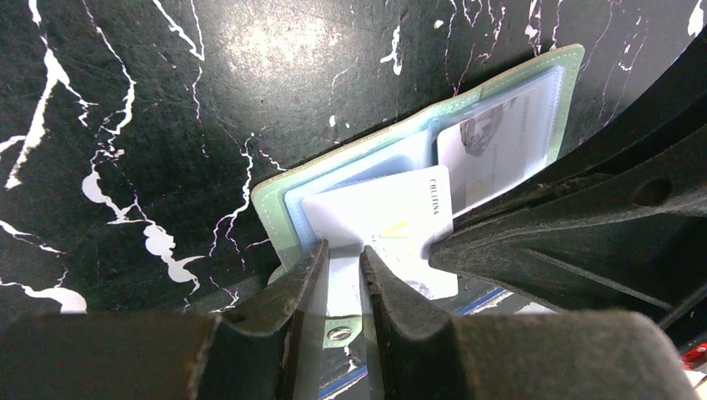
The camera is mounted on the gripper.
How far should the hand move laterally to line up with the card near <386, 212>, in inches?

Right by 0.7 inches

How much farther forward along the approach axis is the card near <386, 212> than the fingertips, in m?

Roughly 0.006 metres

